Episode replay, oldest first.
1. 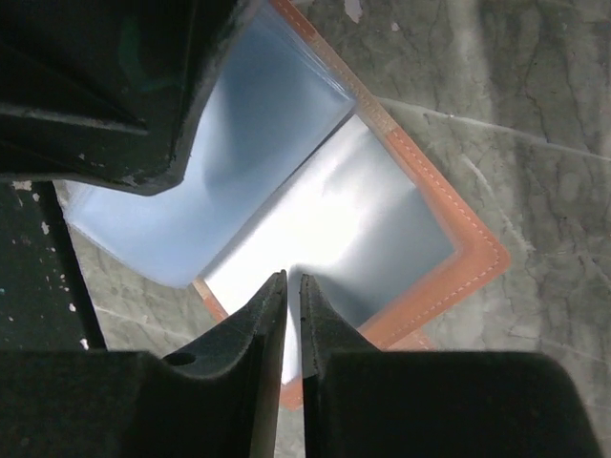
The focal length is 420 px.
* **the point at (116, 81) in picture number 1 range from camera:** 0.07 meters
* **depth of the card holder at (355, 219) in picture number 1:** 0.15 meters
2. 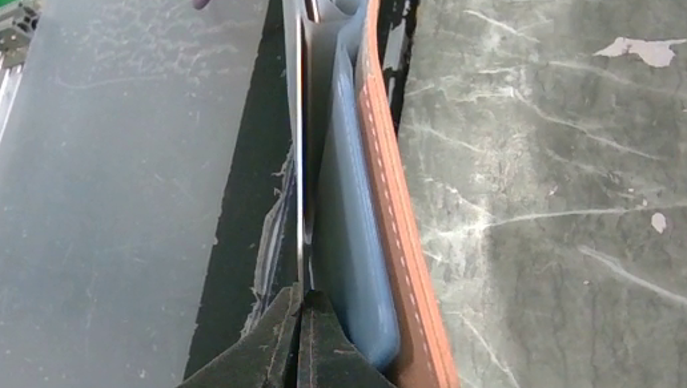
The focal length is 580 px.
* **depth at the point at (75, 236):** 0.48 meters
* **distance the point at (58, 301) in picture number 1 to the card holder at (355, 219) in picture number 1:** 0.15 meters
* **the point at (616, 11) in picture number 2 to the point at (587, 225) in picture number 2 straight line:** 0.11 meters
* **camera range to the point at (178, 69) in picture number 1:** 0.07 meters
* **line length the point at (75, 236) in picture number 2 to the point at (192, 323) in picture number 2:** 0.18 meters
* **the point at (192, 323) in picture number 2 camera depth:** 0.37 meters
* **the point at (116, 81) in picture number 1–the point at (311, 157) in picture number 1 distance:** 0.09 meters
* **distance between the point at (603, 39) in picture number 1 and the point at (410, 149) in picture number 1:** 0.07 meters
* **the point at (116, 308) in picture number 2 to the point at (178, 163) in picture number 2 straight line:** 0.12 meters
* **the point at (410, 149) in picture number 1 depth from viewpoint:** 0.15 meters
